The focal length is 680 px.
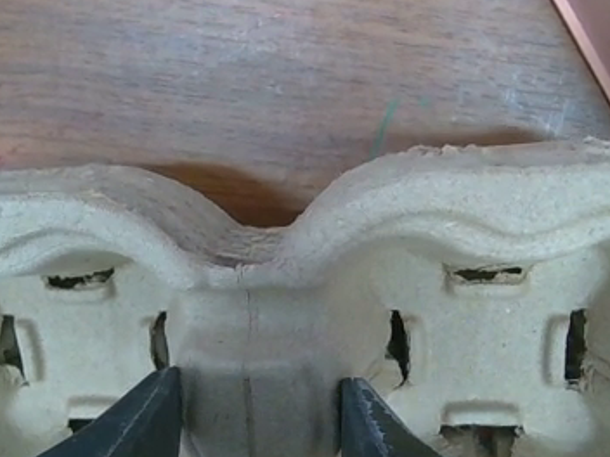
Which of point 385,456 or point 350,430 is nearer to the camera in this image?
point 385,456

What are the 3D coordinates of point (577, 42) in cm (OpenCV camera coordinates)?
(7.4, -5.0, 18.6)

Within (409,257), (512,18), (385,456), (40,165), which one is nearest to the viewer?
(385,456)

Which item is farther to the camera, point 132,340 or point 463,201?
point 132,340

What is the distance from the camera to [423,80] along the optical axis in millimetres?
195

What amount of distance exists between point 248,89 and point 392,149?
0.150 feet

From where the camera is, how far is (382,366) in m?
0.17

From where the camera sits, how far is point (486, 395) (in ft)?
0.57

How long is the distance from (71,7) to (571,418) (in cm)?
18.2

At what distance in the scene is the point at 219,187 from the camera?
0.21 m

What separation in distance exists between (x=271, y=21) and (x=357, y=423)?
5.00 inches

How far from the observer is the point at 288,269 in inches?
5.20

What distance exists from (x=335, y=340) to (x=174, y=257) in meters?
0.04

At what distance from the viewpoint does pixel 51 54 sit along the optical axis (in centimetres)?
20.8

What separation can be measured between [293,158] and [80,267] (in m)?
0.07

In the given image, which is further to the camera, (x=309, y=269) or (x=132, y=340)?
(x=132, y=340)

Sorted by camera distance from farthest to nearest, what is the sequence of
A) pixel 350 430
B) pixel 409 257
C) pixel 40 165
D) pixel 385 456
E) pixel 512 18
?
1. pixel 40 165
2. pixel 512 18
3. pixel 409 257
4. pixel 350 430
5. pixel 385 456

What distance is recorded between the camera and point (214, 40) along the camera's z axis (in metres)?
0.20

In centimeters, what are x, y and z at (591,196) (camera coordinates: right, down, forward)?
(5.2, -0.6, 12.3)

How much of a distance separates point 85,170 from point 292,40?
0.226 ft

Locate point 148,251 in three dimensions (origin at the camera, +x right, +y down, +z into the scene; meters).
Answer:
(-0.031, 0.005, 0.134)

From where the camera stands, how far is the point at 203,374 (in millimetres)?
134

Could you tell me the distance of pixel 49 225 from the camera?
0.14 meters
